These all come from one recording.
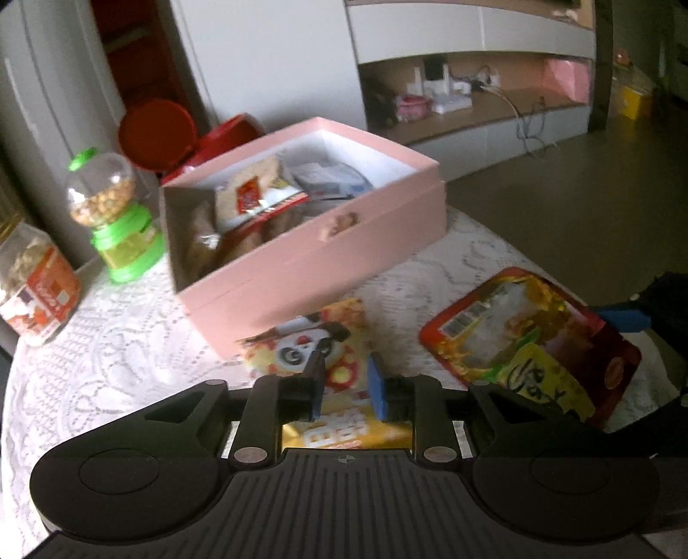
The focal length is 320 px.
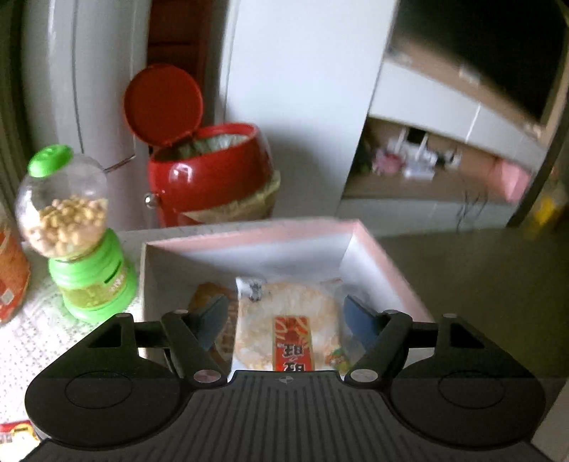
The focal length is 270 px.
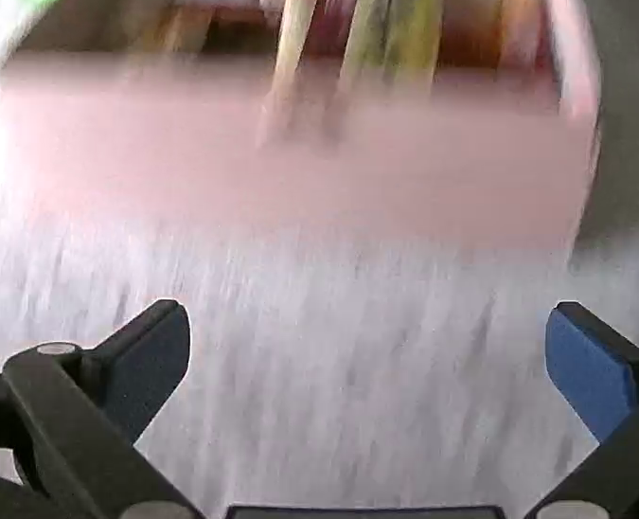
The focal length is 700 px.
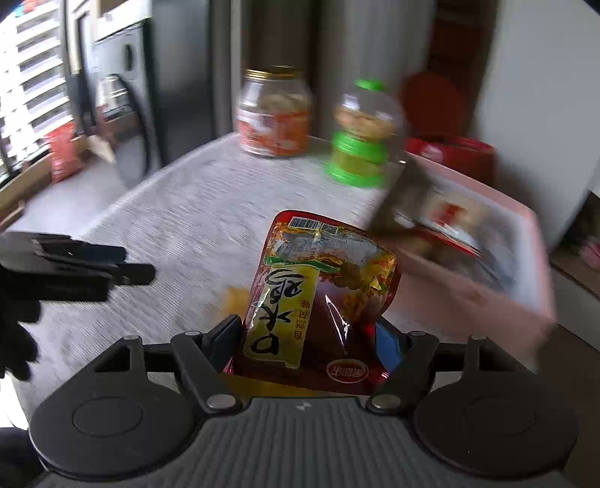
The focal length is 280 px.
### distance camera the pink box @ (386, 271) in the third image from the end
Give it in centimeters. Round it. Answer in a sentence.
The estimated depth of the pink box @ (386, 271) in the third image from the end from the camera is 23 cm.

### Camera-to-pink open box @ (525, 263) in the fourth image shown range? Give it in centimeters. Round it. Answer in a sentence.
Along the camera's viewing axis, the pink open box @ (525, 263) in the fourth image shown is 26 cm out.

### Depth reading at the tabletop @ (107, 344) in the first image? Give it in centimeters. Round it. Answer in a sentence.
From where the picture was taken, the tabletop @ (107, 344) in the first image is about 24 cm away.

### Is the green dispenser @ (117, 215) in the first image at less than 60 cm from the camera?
yes

